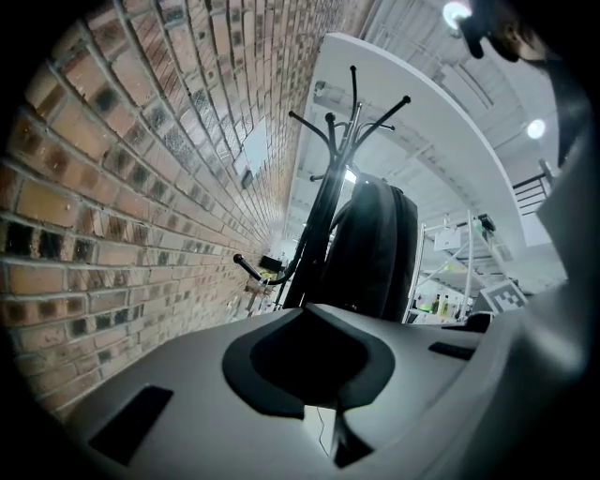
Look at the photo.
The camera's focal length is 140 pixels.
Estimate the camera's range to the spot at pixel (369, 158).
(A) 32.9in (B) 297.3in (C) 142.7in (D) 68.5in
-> D
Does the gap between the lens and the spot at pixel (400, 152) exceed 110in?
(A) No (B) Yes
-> A
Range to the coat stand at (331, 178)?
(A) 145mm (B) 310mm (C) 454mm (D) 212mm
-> B
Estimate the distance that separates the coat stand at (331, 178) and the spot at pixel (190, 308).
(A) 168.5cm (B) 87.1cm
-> B
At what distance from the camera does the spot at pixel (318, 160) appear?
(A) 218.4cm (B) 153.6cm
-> A
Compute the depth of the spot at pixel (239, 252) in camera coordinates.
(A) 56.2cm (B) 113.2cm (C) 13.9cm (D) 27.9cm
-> B
